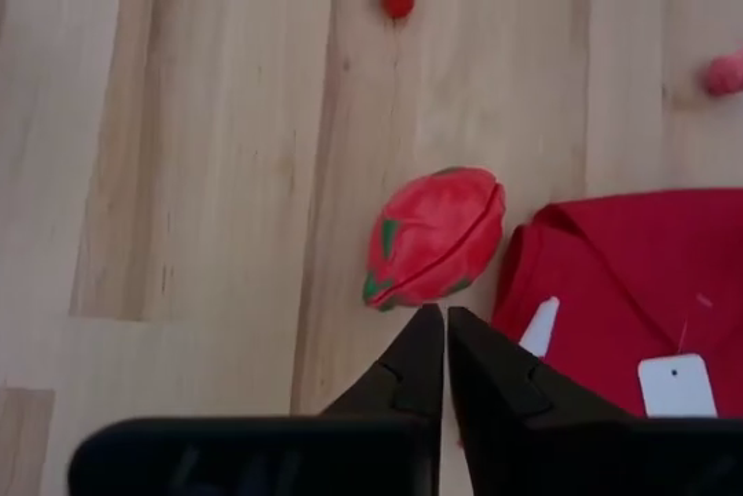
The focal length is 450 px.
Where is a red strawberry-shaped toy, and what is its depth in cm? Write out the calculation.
Pixel: (435, 236)
Edges: (371, 232), (497, 246)
Size in the image = √((497 - 371)² + (246 - 232)²) = 127 px
Actual size ≈ 5.0 cm
Depth = focal length · actual size / size in the image = 450 · 5.0 / 127 = 17.7 cm
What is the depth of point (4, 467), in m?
0.171
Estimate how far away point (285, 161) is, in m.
0.204
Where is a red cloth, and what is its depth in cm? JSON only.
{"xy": [710, 262], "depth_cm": 21.4}
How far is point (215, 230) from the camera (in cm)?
19.5
